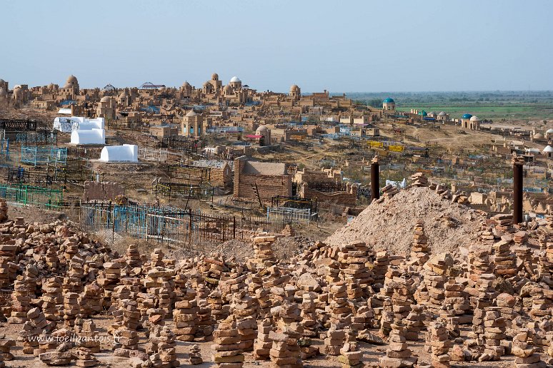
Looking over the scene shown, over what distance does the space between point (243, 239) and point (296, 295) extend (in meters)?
9.09

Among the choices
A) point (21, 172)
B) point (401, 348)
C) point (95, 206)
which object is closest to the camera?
point (401, 348)

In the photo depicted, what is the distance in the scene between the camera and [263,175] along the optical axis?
28.8m

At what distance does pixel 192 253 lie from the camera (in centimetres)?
1761

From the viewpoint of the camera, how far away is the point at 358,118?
68.8 m

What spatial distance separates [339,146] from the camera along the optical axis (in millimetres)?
50188

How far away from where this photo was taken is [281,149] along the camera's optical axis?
1839 inches

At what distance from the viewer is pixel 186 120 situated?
48.2 metres

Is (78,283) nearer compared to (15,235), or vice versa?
(78,283)

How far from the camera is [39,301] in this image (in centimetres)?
1074

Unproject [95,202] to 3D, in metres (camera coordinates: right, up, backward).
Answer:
(-4.86, -0.51, -21.41)

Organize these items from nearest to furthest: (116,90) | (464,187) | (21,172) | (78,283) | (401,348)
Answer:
1. (401,348)
2. (78,283)
3. (21,172)
4. (464,187)
5. (116,90)

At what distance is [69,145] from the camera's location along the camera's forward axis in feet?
113

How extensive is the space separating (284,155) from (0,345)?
36.6m

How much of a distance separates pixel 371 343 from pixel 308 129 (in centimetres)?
4520

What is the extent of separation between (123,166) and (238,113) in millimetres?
35961

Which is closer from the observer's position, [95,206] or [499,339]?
[499,339]

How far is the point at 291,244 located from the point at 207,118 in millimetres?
38414

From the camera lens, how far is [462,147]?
2329 inches

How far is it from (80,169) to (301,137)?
24.3 m

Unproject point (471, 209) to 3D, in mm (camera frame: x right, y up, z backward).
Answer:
(3884, -504, -15852)

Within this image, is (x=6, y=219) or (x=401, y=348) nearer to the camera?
(x=401, y=348)

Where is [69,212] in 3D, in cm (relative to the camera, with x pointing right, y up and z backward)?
(-546, -74, -2105)
